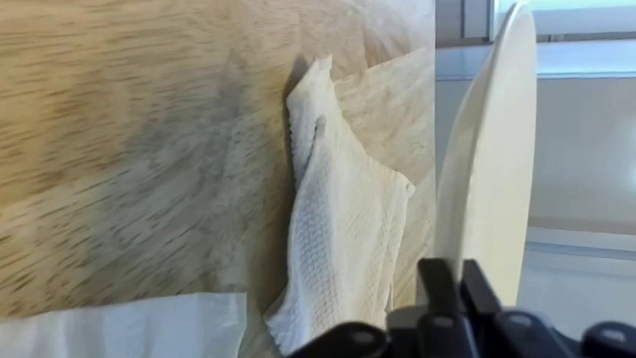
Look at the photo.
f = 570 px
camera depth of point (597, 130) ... 130.5 centimeters
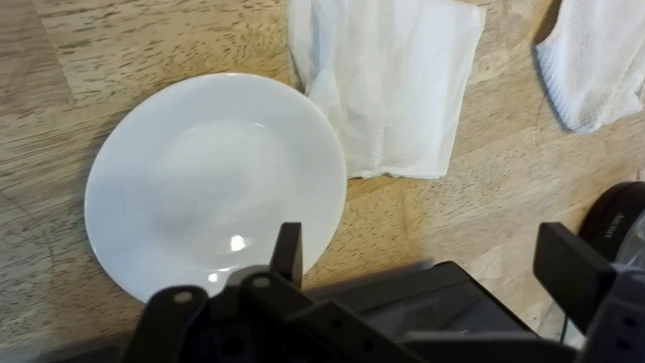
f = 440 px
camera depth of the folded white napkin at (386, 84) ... 31.7 centimeters
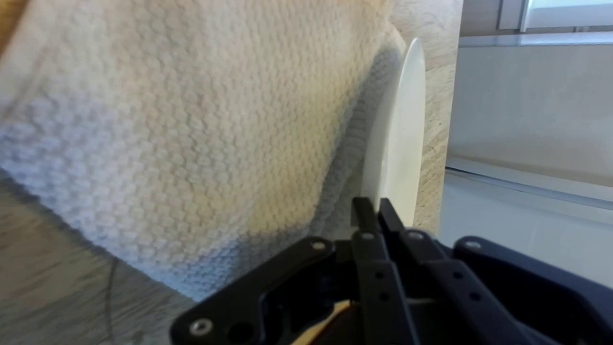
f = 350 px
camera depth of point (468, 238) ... 12.4 centimeters
